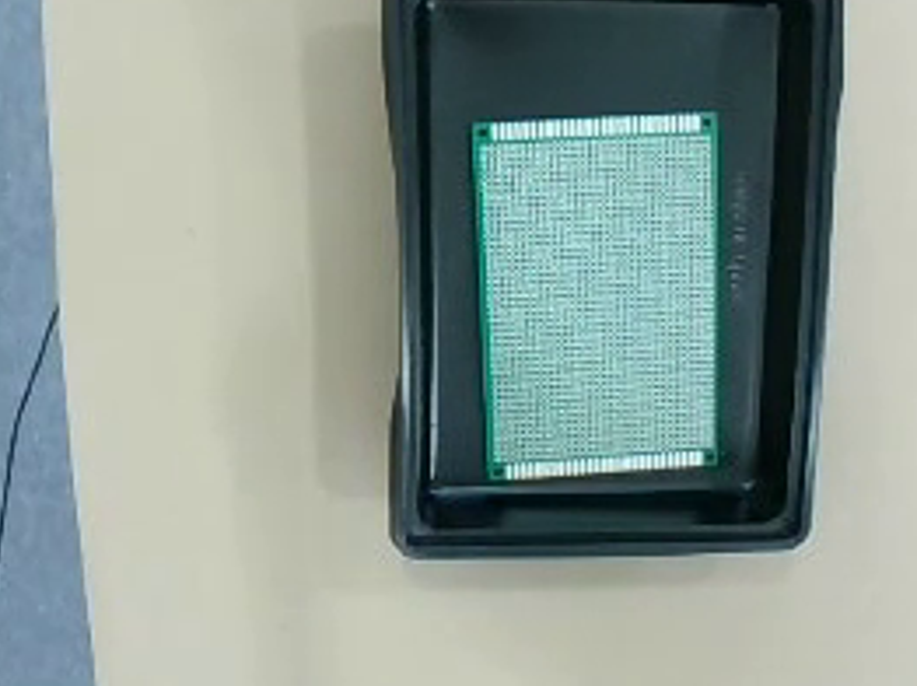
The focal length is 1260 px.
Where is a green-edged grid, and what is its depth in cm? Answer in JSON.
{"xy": [600, 204], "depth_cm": 39.7}
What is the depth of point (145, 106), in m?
0.39
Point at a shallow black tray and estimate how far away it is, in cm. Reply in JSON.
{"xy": [498, 29], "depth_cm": 38.1}
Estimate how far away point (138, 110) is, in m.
0.39
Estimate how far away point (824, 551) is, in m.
0.43
